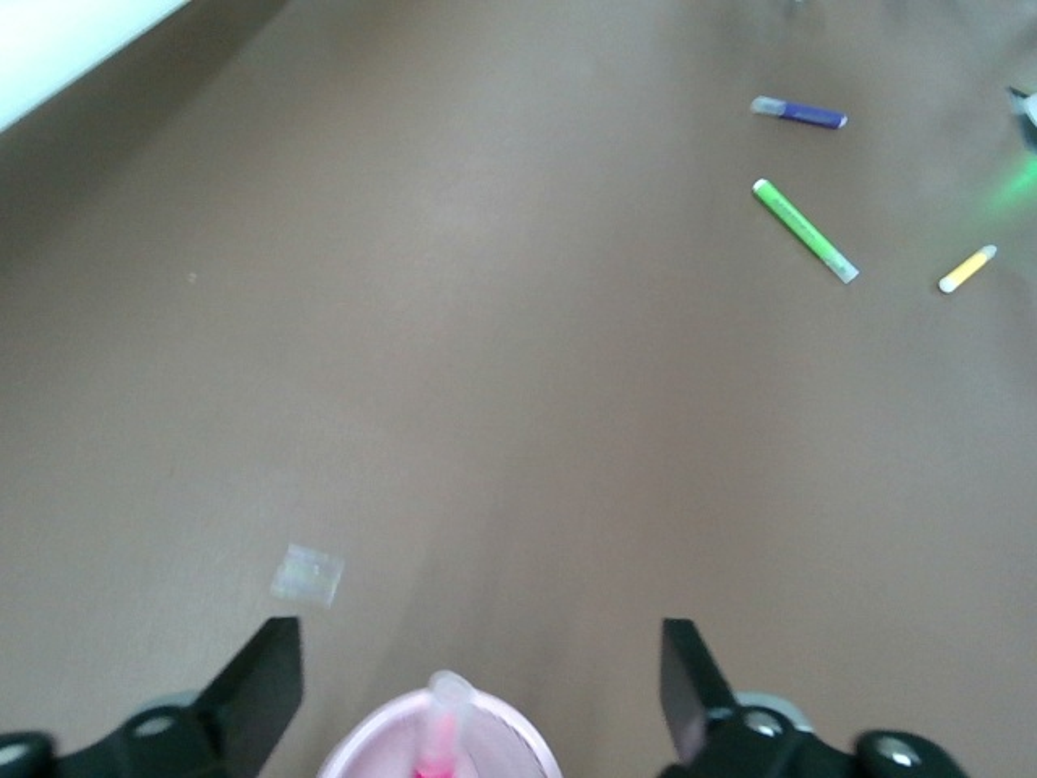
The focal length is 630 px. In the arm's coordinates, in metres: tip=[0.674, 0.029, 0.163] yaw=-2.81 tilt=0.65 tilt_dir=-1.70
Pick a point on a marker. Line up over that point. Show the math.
Marker: at (443, 722)
Going straight down, the gripper lands at: (399, 677)
Error right in the picture ≈ 0.013 m
Error up in the picture ≈ -0.019 m
Picture right, in the arm's axes = (cos(yaw), sin(yaw)) = (cos(-2.81), sin(-2.81)) = (-0.946, -0.326)
Picture up, in the arm's axes = (-sin(yaw), cos(yaw)) = (0.326, -0.946)
Move = error right · picture right + error up · picture up = 0.013 · (-0.946, -0.326) + (-0.019) · (0.326, -0.946) = (-0.018, 0.014) m
Target = tip + move = (0.674, 0.029) + (-0.018, 0.014) = (0.656, 0.043) m
Distance to move = √((-0.018)² + 0.014²) = 0.023 m
Lined up before moving (within 0.02 m)? 0.023 ≥ 0.02, so no
